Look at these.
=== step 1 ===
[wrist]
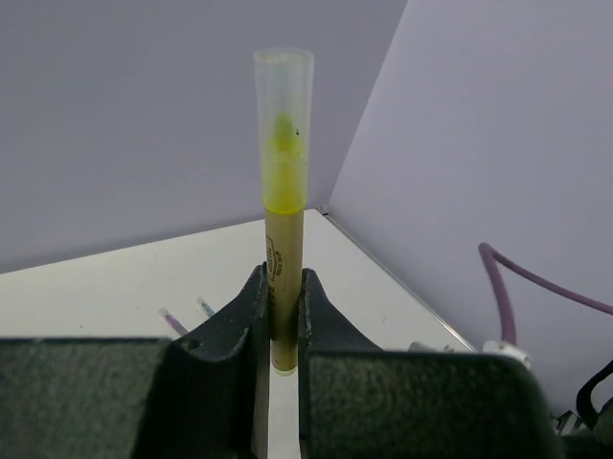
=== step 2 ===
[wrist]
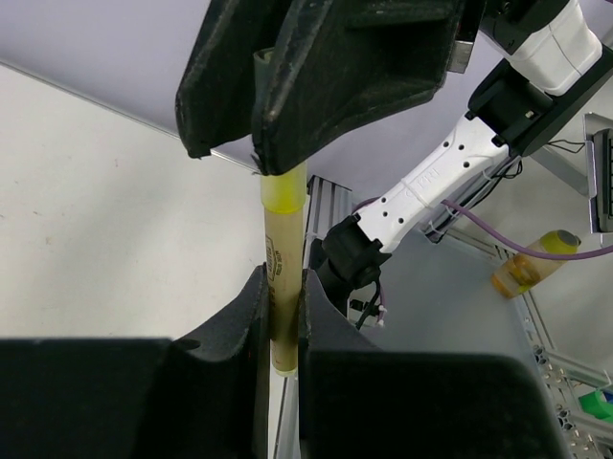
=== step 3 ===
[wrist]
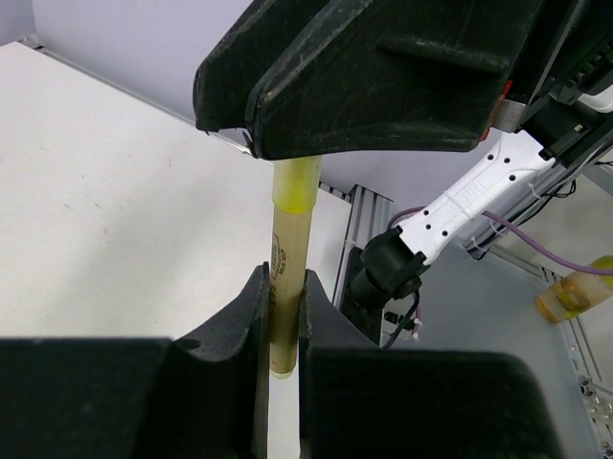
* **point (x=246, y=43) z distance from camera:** 7.5 centimeters
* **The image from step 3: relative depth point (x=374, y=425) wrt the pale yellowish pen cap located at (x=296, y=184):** -6.8 centimeters
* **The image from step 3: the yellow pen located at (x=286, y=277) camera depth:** 11.7 centimeters
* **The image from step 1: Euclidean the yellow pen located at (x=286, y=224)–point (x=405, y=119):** 80.6 centimeters
